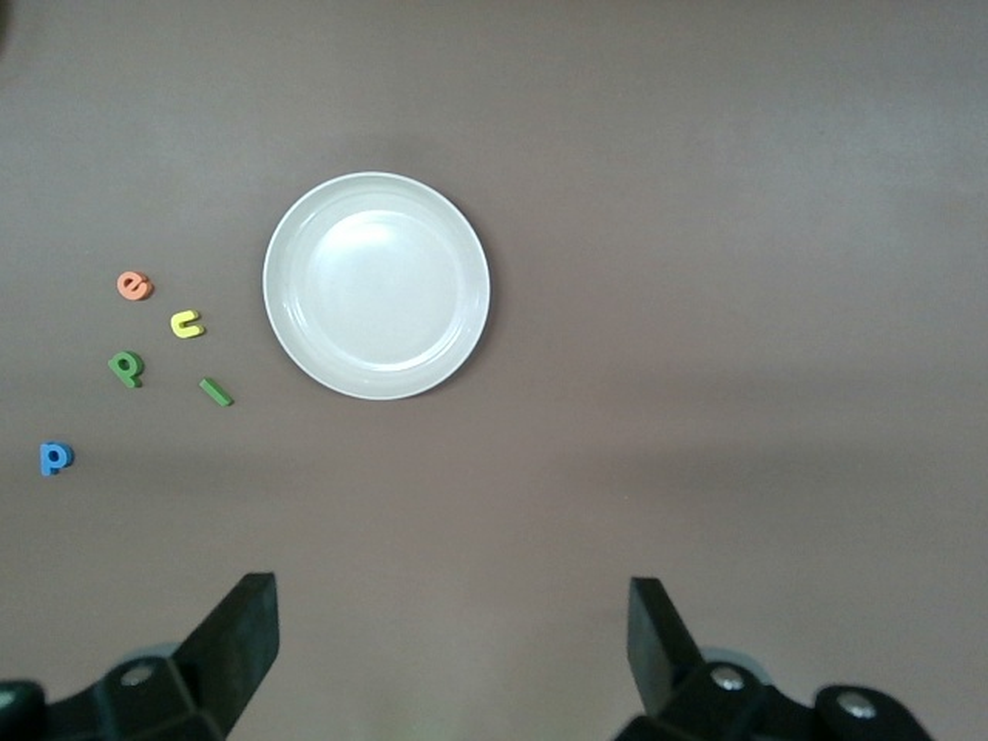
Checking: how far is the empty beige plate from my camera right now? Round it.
approx. 54 cm
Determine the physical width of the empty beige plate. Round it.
approx. 20 cm
